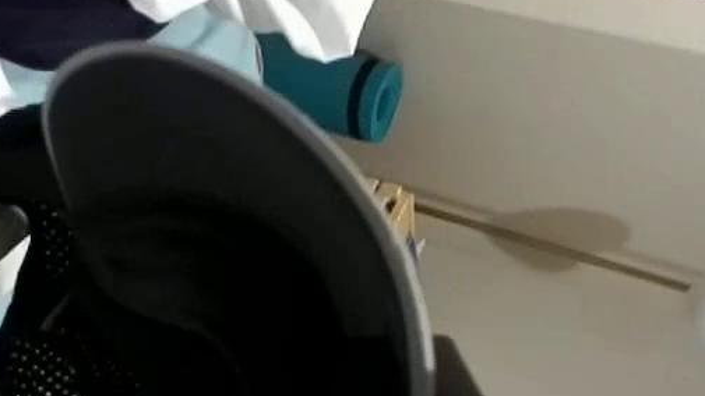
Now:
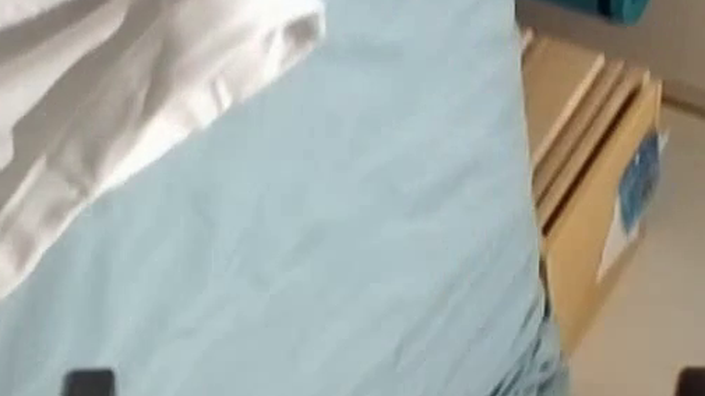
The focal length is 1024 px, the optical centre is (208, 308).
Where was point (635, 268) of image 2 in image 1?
hidden
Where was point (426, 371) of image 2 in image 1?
out of view
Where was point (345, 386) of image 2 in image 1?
out of view
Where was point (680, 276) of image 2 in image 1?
hidden
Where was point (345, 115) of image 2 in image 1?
hidden
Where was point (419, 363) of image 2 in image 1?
out of view
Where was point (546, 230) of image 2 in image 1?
hidden
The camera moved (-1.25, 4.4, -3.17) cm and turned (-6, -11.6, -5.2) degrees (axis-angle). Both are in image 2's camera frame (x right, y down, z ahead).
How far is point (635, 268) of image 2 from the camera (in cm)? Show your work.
Same point in image 1: hidden, so can't triangulate
Estimated depth ~ 215.9 cm
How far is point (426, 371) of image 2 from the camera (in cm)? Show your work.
Same point in image 1: out of view, so can't triangulate
Estimated depth ~ 121.3 cm
